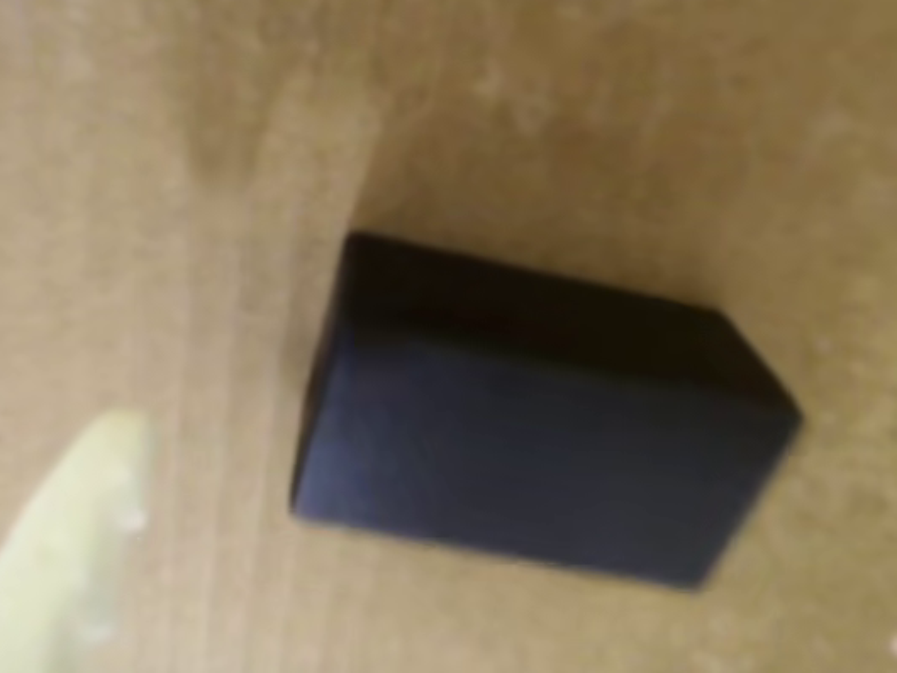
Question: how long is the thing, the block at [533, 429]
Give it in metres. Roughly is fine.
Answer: My estimate is 0.03 m.

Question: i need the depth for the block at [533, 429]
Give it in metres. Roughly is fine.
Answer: 0.10 m.

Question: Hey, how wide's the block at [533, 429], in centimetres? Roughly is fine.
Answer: The block at [533, 429]: about 2 cm.

